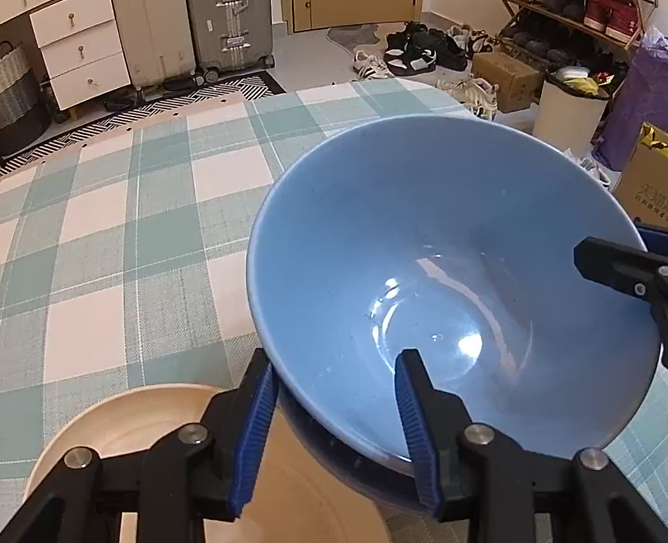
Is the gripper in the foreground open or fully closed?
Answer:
The gripper is open, with a visible gap between its two fingers.
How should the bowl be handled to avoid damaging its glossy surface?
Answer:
Grip the rim gently but securely.
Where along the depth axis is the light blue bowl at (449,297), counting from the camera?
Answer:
19.5 cm
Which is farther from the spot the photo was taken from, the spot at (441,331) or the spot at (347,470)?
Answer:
The spot at (441,331)
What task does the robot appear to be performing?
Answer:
Manipulating a bowl above a table.
